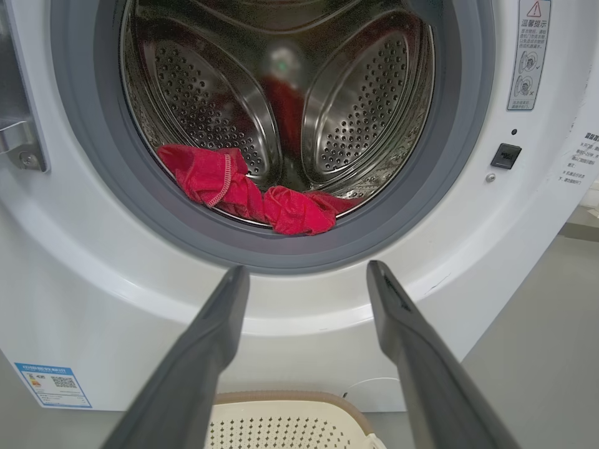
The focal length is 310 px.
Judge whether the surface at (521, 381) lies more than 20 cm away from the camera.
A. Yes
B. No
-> A
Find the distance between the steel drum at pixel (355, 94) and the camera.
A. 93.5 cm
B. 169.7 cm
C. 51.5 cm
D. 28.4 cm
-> C
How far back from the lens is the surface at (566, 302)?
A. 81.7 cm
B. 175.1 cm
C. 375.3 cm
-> A
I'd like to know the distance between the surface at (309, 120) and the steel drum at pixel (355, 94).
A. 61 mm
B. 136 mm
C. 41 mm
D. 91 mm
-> D
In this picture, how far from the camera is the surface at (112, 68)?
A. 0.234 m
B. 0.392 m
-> A
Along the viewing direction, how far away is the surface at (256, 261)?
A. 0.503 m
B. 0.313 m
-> B
